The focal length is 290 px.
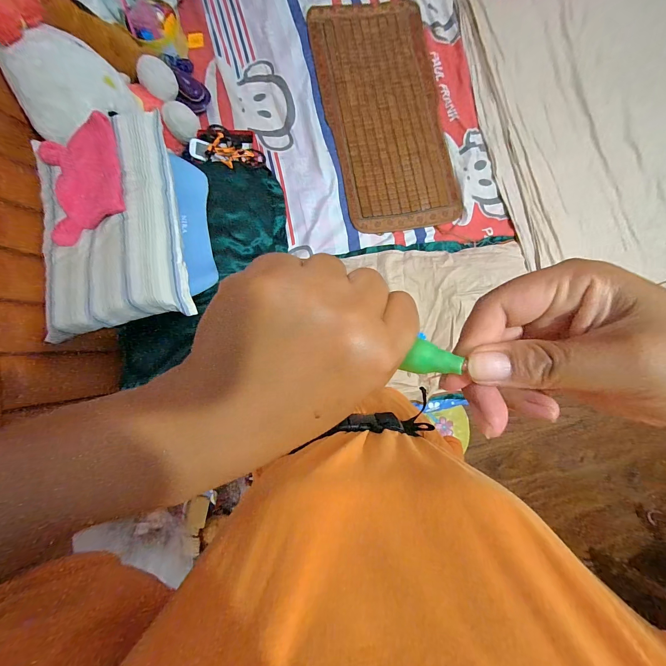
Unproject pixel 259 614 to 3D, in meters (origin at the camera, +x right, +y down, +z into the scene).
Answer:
(-0.040, 0.153, 0.156)

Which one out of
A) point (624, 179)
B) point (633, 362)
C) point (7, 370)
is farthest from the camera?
point (624, 179)

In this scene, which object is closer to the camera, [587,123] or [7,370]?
[7,370]

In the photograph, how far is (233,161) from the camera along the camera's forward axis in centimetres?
74.4

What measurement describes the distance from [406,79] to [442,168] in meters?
0.305

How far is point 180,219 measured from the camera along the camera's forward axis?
24.28 inches

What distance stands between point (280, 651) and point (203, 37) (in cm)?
134.3

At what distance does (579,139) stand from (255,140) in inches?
39.05

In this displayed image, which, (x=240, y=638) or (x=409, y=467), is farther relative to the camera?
(x=409, y=467)

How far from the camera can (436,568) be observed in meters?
0.176

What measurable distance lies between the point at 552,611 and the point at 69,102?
3.151ft

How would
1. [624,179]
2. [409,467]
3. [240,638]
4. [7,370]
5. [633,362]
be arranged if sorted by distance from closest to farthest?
[633,362] < [240,638] < [409,467] < [7,370] < [624,179]

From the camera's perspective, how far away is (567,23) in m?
0.913

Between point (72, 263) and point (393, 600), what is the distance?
708 mm

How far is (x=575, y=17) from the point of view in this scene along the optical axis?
35.73 inches

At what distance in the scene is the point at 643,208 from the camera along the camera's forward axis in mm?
841

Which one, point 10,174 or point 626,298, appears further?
point 10,174

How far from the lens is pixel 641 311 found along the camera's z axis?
0.115 metres

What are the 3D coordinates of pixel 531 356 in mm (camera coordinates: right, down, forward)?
(84, 10, 122)

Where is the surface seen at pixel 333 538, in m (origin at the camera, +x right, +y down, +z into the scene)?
(0.000, 0.137, 0.191)

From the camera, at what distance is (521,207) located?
2.806 feet

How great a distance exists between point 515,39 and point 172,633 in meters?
1.506

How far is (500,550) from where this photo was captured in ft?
0.604
